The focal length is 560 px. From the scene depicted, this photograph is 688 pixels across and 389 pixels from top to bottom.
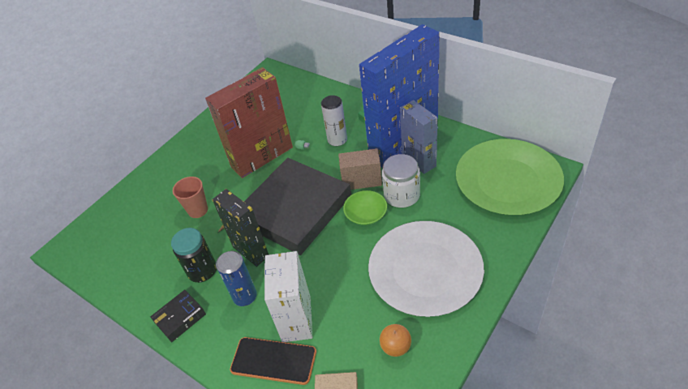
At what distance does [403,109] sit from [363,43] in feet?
0.971

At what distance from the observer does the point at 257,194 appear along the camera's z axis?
133.4 centimetres

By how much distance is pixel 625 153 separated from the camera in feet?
8.149

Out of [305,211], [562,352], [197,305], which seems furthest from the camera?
[562,352]

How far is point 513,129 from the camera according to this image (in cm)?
139.6

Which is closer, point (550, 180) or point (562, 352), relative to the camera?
point (550, 180)

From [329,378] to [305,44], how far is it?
99.0cm

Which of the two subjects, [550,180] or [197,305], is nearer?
[197,305]

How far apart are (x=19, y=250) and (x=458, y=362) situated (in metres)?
2.207

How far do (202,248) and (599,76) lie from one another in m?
0.908

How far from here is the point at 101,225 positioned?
1.380m

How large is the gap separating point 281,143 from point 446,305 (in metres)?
0.612

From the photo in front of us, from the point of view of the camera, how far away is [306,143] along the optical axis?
4.817ft

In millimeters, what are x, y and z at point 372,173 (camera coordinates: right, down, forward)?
(68, -51, 1329)

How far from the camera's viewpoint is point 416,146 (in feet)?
4.375

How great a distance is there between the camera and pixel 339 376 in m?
1.029

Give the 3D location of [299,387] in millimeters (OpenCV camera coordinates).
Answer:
(-83, 363, 1049)

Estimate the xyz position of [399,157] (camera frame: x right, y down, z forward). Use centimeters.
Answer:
(12.7, -8.4, 128.0)

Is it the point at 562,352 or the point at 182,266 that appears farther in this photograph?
the point at 562,352

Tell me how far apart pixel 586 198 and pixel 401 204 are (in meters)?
1.368

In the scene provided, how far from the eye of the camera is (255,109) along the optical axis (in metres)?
1.335

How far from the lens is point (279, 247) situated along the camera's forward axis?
1274 mm

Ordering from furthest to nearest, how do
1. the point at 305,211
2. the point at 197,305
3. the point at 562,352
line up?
the point at 562,352
the point at 305,211
the point at 197,305
